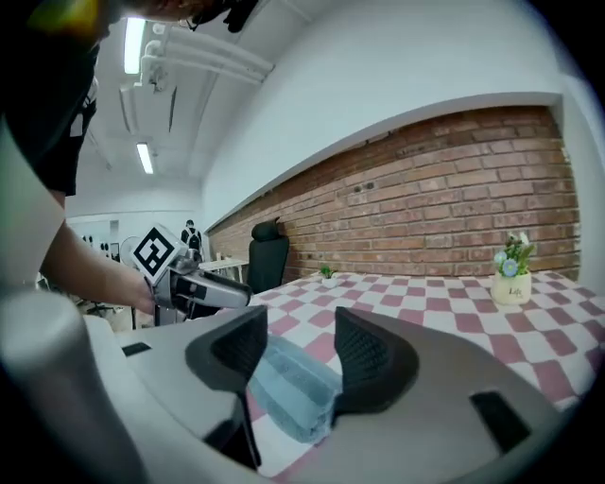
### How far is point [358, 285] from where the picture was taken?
0.560 metres.

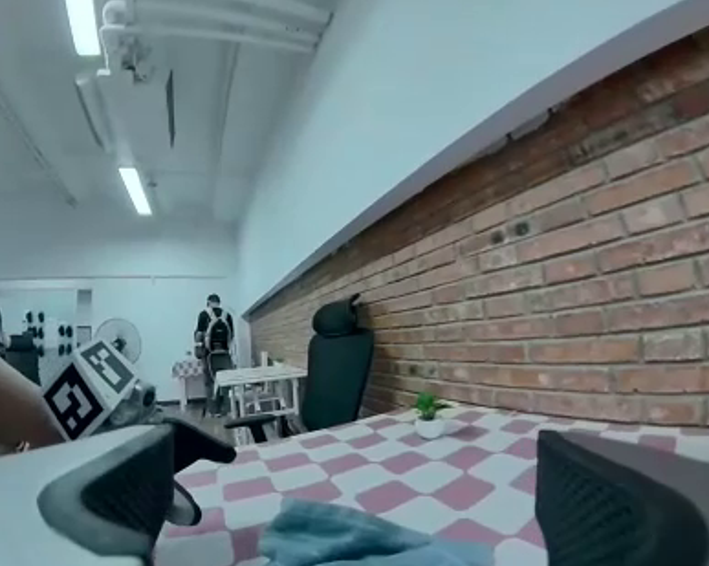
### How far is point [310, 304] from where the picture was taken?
1.846 metres.

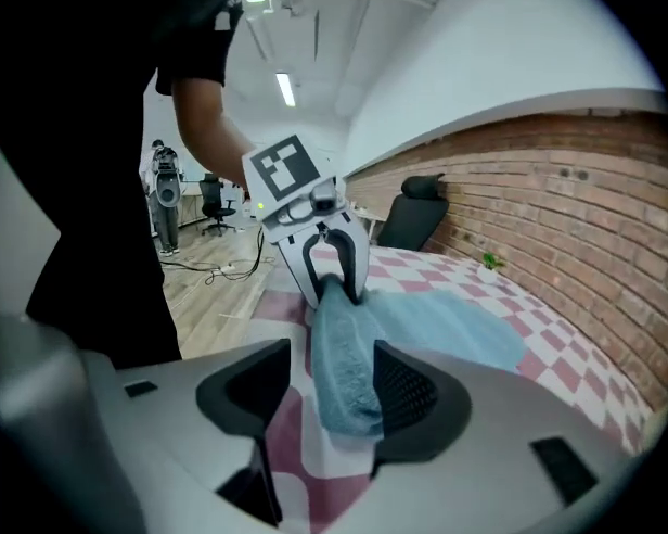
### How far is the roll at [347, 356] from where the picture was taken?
0.106 metres.

